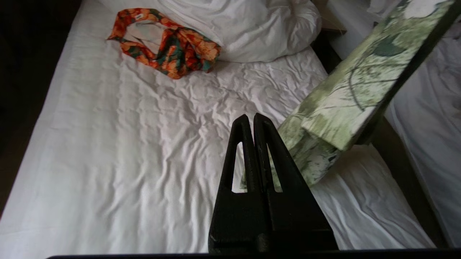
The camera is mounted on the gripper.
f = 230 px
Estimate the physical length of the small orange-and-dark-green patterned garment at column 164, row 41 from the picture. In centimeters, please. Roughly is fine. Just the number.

45

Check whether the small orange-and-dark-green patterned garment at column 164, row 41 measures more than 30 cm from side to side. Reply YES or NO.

NO

